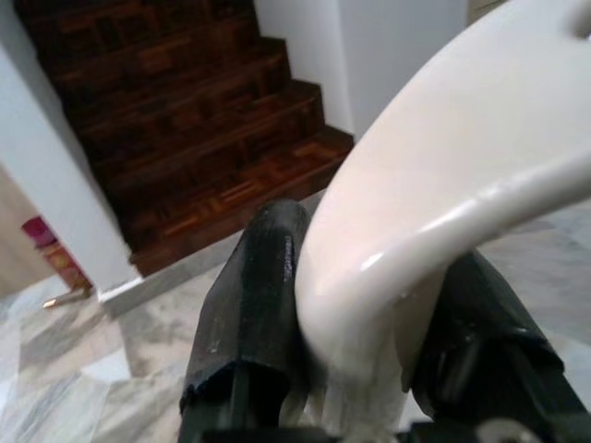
Between the spot at (x=152, y=357) and the spot at (x=156, y=417), the one lying at greater depth is the spot at (x=152, y=357).
The camera sees the spot at (x=506, y=144) at a depth of 0.063 m.
From the lens, the spot at (x=368, y=408) is about 0.071 m away.
